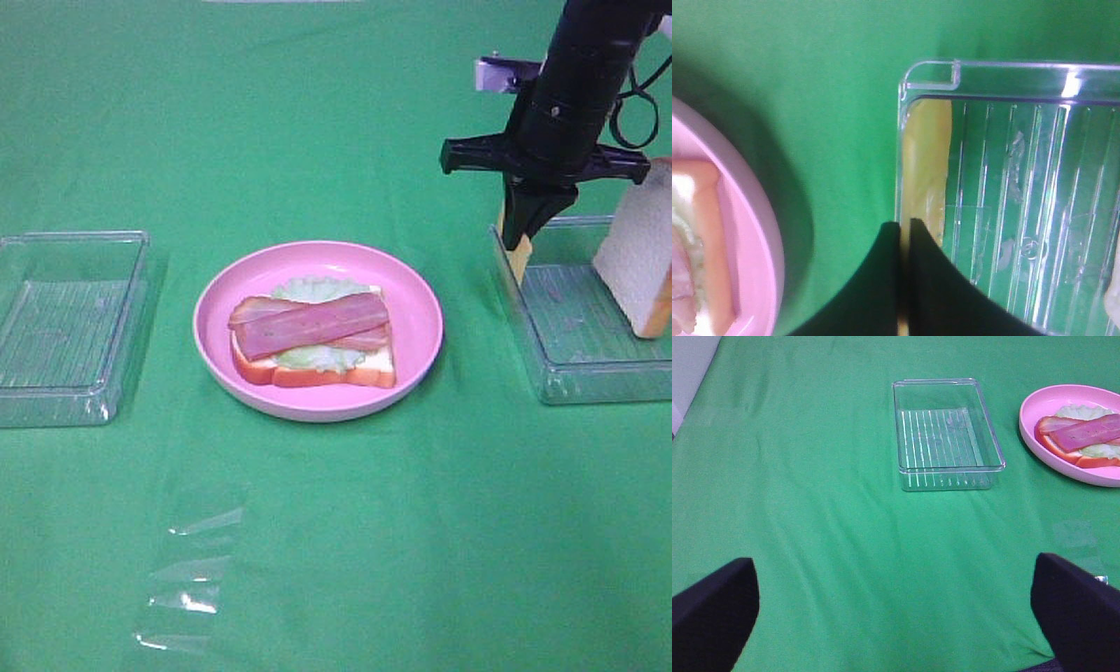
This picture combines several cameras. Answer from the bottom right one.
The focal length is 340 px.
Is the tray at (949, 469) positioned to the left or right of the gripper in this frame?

Right for the tray at (949, 469).

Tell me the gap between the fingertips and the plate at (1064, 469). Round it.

Around 0.42 m, I'd say.

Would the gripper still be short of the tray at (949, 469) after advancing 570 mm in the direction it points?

no

